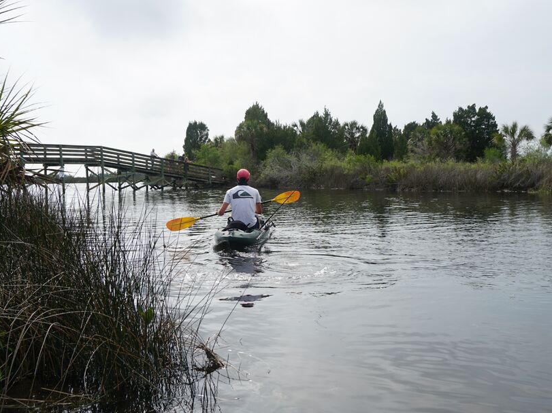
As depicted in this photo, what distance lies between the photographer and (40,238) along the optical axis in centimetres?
524

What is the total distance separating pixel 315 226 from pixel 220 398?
1403 cm

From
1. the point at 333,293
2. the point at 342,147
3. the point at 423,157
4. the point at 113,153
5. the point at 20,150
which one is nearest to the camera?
the point at 20,150

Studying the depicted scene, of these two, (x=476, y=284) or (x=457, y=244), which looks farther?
(x=457, y=244)

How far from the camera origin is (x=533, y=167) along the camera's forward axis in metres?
36.9

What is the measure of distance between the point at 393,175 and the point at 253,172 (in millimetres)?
20632

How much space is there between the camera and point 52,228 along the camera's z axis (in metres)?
5.56

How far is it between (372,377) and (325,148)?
5622 cm

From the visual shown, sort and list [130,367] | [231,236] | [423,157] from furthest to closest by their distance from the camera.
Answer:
[423,157] → [231,236] → [130,367]

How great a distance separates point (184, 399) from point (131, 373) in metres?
0.50

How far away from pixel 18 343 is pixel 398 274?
23.6 feet

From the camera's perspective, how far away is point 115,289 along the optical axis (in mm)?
4680

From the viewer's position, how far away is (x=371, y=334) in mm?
6566

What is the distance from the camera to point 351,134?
70809mm

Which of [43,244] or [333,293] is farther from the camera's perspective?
[333,293]

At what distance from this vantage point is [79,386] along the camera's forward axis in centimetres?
469

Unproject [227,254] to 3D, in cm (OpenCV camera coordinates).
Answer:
(-100, 100, 1198)

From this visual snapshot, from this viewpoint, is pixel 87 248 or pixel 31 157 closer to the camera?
pixel 87 248

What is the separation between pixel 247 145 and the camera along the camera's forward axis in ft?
217

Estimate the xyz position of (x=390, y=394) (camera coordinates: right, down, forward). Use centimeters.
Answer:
(98, 162, 486)

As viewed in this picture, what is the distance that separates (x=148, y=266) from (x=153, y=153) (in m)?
46.4

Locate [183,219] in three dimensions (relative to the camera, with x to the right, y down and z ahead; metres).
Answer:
(-1.85, 0.25, 11.59)

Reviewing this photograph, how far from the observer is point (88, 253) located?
4865 millimetres
